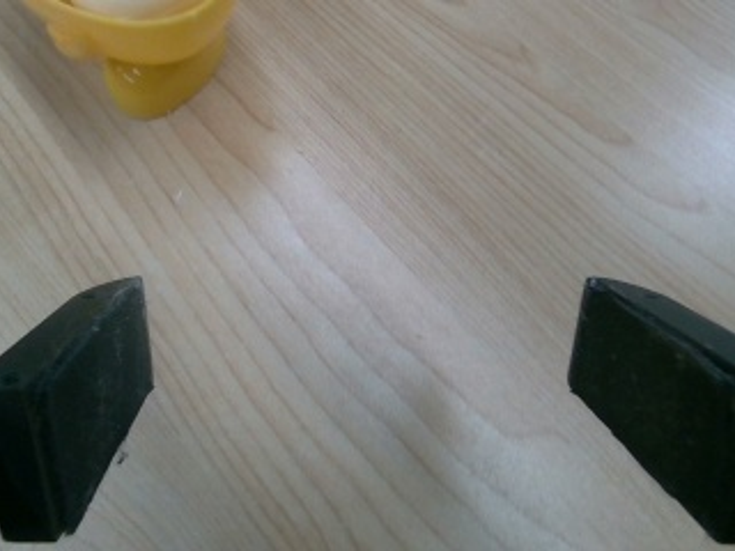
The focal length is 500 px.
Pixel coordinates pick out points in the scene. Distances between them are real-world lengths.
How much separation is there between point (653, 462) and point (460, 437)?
72mm

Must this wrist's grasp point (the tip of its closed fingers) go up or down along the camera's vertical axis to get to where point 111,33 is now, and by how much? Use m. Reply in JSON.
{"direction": "up", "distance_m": 0.067}

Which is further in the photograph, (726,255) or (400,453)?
(726,255)

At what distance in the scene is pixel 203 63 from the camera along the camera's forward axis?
0.162 metres

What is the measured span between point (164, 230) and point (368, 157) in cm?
7.3

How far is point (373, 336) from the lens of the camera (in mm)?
154

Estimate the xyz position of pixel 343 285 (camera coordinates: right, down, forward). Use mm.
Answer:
(-8, 3, 158)

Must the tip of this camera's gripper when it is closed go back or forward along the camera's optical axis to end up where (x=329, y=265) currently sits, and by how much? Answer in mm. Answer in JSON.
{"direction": "forward", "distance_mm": 47}

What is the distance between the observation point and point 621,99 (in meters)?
0.190

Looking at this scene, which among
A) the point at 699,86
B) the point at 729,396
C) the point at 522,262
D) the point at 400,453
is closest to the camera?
the point at 729,396

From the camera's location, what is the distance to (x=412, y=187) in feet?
0.560

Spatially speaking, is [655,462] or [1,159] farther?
[1,159]

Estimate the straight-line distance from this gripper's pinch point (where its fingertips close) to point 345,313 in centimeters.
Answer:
4.3

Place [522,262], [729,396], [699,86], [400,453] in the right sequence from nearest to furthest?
[729,396] < [400,453] < [522,262] < [699,86]

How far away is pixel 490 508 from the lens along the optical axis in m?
0.143

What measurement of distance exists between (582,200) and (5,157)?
19.7cm

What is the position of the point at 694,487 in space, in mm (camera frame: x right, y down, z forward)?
(45, 29, 73)

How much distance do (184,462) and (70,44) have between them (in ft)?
0.389

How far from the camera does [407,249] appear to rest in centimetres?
16.4

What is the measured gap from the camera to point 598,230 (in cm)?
17.3

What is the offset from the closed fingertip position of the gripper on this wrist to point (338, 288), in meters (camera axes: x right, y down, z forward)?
(-0.007, -0.002, 0.045)

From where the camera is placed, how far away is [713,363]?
70 mm

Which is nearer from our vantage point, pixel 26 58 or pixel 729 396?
pixel 729 396

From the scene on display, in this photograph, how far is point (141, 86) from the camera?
0.488 ft

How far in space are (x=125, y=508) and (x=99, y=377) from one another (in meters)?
0.081

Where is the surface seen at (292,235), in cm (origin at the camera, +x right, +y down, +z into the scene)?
(-2.5, -1.3, 16.1)

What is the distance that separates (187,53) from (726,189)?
182 mm
